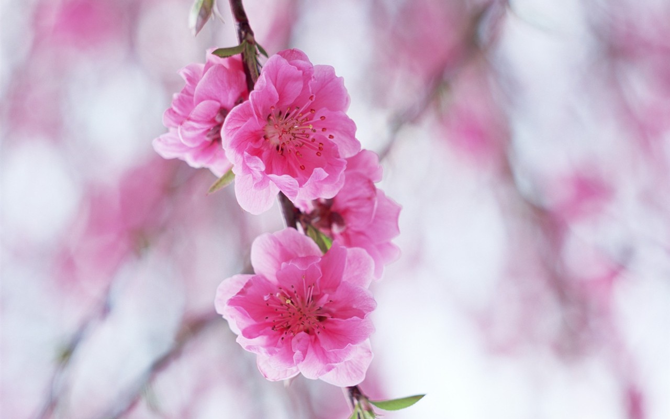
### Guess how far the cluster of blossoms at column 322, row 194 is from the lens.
16.9 centimeters

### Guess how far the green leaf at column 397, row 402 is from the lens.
17.1 centimeters

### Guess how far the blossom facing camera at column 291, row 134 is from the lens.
17.9 centimeters

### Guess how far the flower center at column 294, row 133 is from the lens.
17.9 centimeters

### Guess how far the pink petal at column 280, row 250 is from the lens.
17.7 centimeters

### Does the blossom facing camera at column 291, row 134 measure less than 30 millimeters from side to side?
Nope

